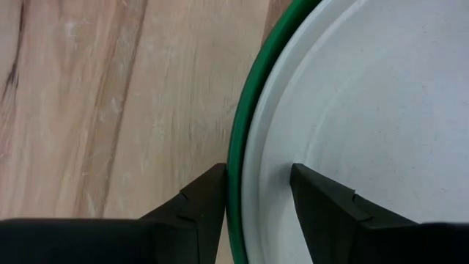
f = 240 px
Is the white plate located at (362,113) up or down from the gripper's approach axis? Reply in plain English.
To aim directly at the white plate located at (362,113), the end effector must shift, in its own frame, up.
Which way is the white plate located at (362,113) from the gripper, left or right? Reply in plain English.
Compared with the jaws, the white plate located at (362,113) is off to the right.
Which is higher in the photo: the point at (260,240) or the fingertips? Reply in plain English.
The fingertips are higher in the photo.
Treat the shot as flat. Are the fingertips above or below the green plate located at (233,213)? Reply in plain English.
In the shot, the fingertips are above the green plate located at (233,213).
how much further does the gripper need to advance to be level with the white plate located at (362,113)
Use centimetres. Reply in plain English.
The forward offset of the white plate located at (362,113) from the gripper's fingertips along the approach axis is 1.6 centimetres.
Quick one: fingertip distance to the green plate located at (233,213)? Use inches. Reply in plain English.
The straight-line distance between the gripper tips and the green plate located at (233,213) is 0.8 inches.
